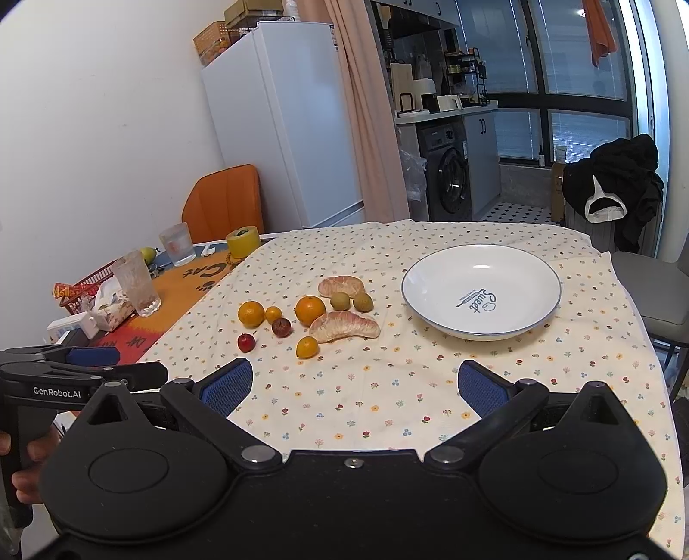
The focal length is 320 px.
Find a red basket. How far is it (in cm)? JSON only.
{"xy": [89, 284], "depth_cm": 59.5}
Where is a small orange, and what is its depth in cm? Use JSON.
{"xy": [309, 308], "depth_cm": 42.6}
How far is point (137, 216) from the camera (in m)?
1.167
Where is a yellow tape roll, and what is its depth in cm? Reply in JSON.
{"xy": [242, 241], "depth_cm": 70.6}
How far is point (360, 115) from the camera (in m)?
1.251
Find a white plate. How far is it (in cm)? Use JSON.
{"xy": [474, 292], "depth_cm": 41.8}
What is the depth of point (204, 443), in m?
0.055
